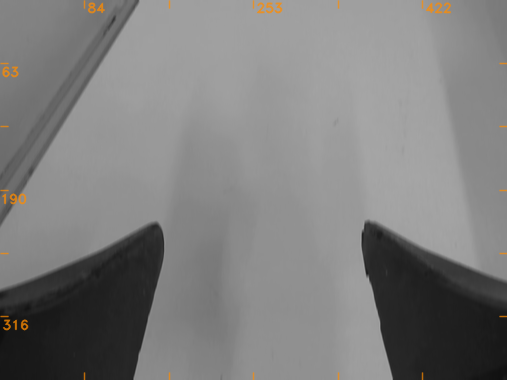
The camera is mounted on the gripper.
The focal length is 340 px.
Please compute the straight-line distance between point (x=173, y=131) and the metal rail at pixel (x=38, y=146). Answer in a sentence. A string stretched from point (x=173, y=131) to the metal rail at pixel (x=38, y=146) would measure 12.8 cm.
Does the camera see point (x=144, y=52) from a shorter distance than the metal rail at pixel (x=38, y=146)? No.
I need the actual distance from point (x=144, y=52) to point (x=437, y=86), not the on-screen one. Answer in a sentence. The distance of point (x=144, y=52) from point (x=437, y=86) is about 30.1 cm.
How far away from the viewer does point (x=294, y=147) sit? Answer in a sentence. From the lens, point (x=294, y=147) is about 29.0 cm away.
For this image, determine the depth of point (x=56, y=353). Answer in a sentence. The distance between the lens and point (x=56, y=353) is 7.2 cm.
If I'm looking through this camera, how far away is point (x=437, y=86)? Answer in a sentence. Point (x=437, y=86) is at a depth of 32.4 cm.
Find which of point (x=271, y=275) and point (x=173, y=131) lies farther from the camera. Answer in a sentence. Comparing how far point (x=271, y=275) and point (x=173, y=131) are from the camera, the farther is point (x=173, y=131).
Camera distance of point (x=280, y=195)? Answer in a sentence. The distance between the camera and point (x=280, y=195) comes out to 26.5 cm.
